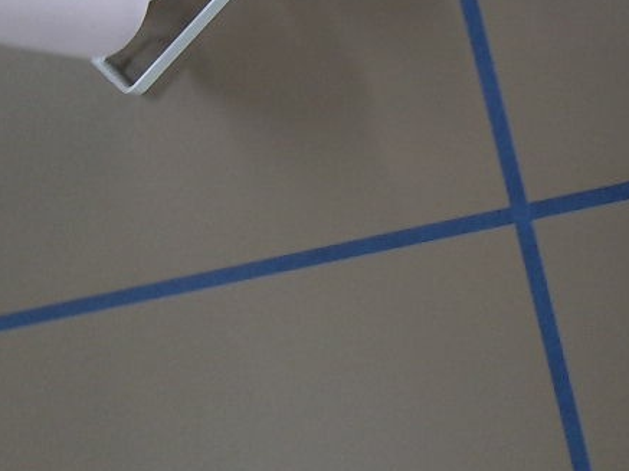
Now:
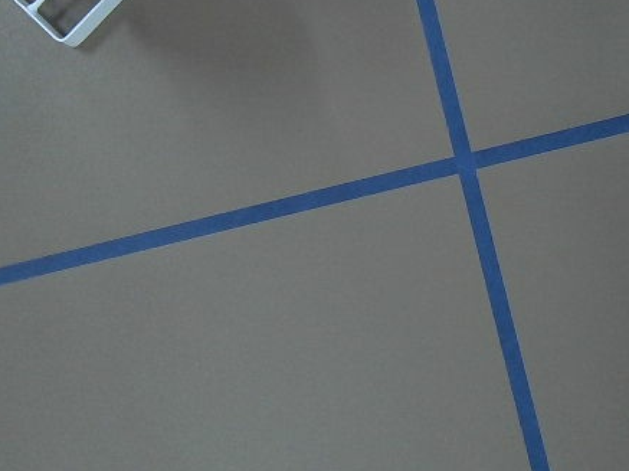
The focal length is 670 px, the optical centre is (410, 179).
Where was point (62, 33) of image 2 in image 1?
[129, 81]
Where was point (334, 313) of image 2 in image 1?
[390, 356]
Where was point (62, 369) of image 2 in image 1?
[135, 400]
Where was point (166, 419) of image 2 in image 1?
[231, 451]
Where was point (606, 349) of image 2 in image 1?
out of view
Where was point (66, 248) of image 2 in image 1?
[137, 287]
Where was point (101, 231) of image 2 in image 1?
[168, 271]
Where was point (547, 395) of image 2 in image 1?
[600, 444]
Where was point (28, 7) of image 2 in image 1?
[96, 60]
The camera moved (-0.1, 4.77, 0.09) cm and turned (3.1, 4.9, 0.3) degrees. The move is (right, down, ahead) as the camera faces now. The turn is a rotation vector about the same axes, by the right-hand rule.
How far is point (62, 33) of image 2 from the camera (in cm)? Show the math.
Same point in image 1: (129, 81)
Lens distortion: small
Corrected for the turn = (129, 81) rotated by (-3.1, -4.9, -0.3) degrees = (61, 116)
Shift in y = 116 - 33 = 83 px
Pixels from centre = 116 - 179 = -63 px
Depth = (focal length * move down - pixels from centre * move ahead) / shift = (670 * 4.77 - (-63) * 0.09) / 83 = (3195.9 - (-5.67)) / 83 = 3201.57 / 83 = 38.6 cm
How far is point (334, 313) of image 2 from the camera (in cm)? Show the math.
Same point in image 1: (390, 356)
Lens distortion: small
Corrected for the turn = (390, 356) rotated by (-3.1, -4.9, -0.3) degrees = (333, 397)
Shift in y = 397 - 313 = 84 px
Pixels from centre = 397 - 179 = 218 px
Depth = (focal length * move down - pixels from centre * move ahead) / shift = (670 * 4.77 - 218 * 0.09) / 84 = (3195.9 - 19.62) / 84 = 3176.28 / 84 = 37.8 cm
